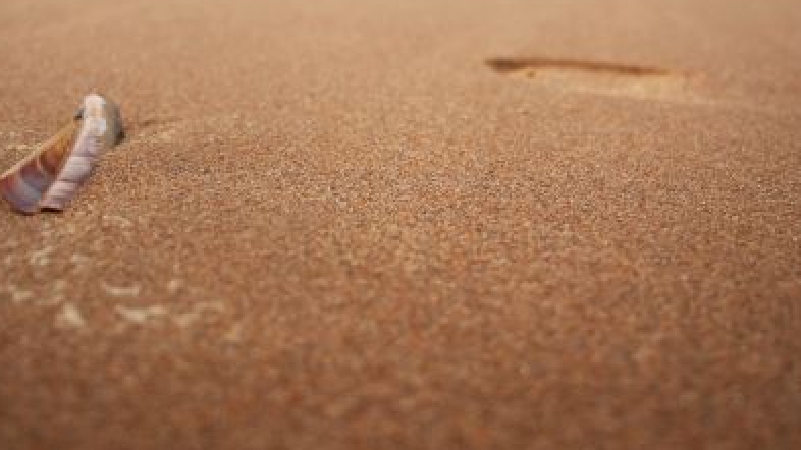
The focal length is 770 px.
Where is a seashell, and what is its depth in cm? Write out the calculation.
Position in the image: (64, 159)
Edge pixels: (13, 206), (117, 106)
Apparent size = √((117 - 13)² + (206 - 106)²) = 144 px
Actual size ≈ 6.0 cm
Distance from the camera = focal length × actual size / apparent size = 770 × 6.0 / 144 = 32.1 cm
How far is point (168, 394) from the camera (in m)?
0.220
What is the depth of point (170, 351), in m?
0.232
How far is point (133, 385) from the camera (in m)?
0.222
